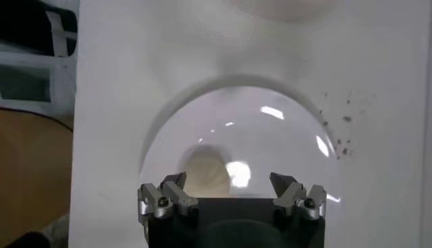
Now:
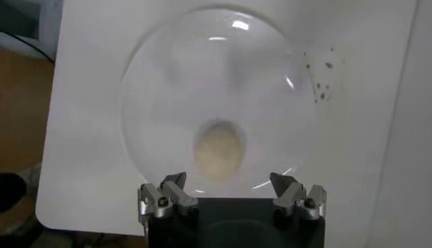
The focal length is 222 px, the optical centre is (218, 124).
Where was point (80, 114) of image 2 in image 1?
[102, 205]
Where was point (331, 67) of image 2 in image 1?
[349, 120]
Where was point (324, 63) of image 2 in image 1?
[342, 117]
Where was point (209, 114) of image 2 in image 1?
[231, 189]
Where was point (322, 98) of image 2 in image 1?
[344, 154]
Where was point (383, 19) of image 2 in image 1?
[396, 65]
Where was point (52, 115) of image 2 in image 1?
[75, 211]
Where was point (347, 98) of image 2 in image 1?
[371, 149]
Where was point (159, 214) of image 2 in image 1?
on the gripper
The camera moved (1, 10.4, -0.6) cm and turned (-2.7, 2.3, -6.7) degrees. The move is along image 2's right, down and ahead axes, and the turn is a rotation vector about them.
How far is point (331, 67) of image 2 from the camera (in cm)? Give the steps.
Same point in image 1: (349, 120)
Lens distortion: small
Corrected for the turn = (349, 120) rotated by (2.7, -2.3, 6.7) degrees = (338, 124)
Disparity in y = 124 - 67 = 57 px
Pixels from centre = 124 - 124 = 0 px
Depth = (focal length · move down - pixels from centre · move ahead) / disparity = (222 · 10.4 - 0 · (-0.6)) / 57 = (2308.8 - 0) / 57 = 2308.8 / 57 = 40.5 cm
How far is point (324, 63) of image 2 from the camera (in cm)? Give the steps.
Same point in image 1: (342, 117)
Lens distortion: small
Corrected for the turn = (342, 117) rotated by (2.7, -2.3, 6.7) degrees = (331, 121)
Disparity in y = 121 - 63 = 58 px
Pixels from centre = 121 - 124 = -3 px
Depth = (focal length · move down - pixels from centre · move ahead) / disparity = (222 · 10.4 - (-3) · (-0.6)) / 58 = (2308.8 - 1.8) / 58 = 2307 / 58 = 39.8 cm
